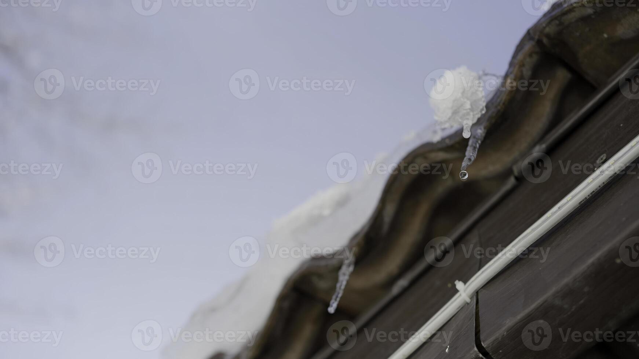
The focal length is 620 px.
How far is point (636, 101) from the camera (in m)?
0.628
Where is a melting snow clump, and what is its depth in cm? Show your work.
Position in the image: (458, 99)
Endpoints: (460, 67), (464, 136)
Apparent size = sqrt((464 - 460)**2 + (136 - 67)**2) = 69 px
Real size ~ 8.4 cm
Distance = focal length * real size / apparent size = 620 * 8.4 / 69 = 75.5 cm
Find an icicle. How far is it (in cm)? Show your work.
Position in the image: (342, 282)
Endpoints: (330, 313), (353, 254)
Apparent size = sqrt((353 - 330)**2 + (313 - 254)**2) = 63 px
Real size ~ 8.1 cm
Distance = focal length * real size / apparent size = 620 * 8.1 / 63 = 79.7 cm
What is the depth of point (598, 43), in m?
0.671
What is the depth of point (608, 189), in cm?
57.1
